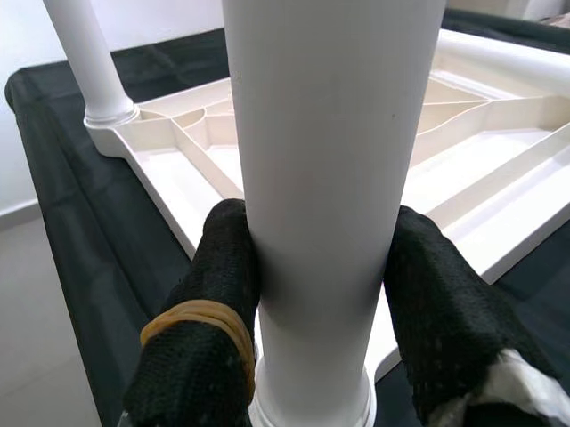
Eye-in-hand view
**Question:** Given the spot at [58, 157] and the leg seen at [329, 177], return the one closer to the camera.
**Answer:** Closer: the leg seen at [329, 177]

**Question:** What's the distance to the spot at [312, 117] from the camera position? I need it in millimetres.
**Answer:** Roughly 59 millimetres from the viewpoint.

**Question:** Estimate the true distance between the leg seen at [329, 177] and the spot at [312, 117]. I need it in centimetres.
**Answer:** About 1.1 centimetres, straight-line.

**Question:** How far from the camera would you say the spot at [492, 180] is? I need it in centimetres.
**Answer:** 24.2 centimetres, roughly.

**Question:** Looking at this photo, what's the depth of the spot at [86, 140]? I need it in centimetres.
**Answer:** It's roughly 36.4 centimetres from the lens.

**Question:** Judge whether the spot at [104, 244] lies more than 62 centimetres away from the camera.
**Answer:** No.

